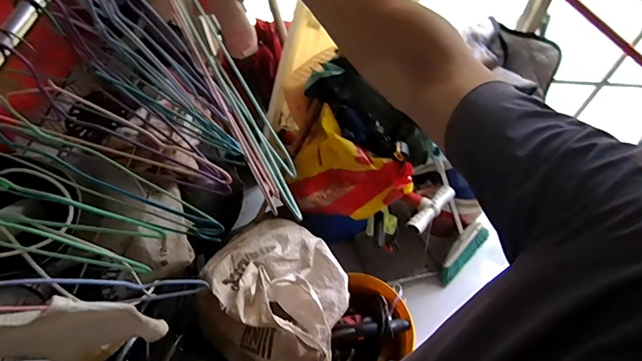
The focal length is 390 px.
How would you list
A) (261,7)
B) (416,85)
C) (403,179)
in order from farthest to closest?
(261,7) → (403,179) → (416,85)

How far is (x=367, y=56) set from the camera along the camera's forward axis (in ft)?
1.277

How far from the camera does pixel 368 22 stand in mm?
373

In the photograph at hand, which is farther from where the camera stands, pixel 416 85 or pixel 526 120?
pixel 416 85

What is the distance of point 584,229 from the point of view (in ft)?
0.733

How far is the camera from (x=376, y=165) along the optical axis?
0.953m

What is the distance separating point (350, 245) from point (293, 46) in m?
0.815

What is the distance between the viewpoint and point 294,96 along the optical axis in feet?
3.607

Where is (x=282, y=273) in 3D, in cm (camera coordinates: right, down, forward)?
(-8.2, 19.8, 83.2)

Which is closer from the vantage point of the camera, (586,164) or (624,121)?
(586,164)

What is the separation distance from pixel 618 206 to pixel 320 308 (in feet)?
2.092

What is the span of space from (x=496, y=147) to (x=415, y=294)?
132.1 cm

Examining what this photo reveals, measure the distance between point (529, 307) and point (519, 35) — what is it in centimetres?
116.3

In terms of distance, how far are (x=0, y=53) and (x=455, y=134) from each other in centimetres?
42.6

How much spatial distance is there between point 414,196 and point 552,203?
2.465ft

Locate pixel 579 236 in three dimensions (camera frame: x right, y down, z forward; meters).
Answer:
(0.148, 0.032, 0.224)

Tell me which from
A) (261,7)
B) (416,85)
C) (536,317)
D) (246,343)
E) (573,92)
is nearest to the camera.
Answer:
(536,317)

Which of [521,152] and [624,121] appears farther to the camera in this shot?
[624,121]

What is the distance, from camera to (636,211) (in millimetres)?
210

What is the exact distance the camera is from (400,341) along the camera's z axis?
1029 mm

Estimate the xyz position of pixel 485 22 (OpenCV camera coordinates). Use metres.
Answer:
(0.488, -0.468, 1.159)

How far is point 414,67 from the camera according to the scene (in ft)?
1.165

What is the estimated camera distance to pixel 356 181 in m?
0.977
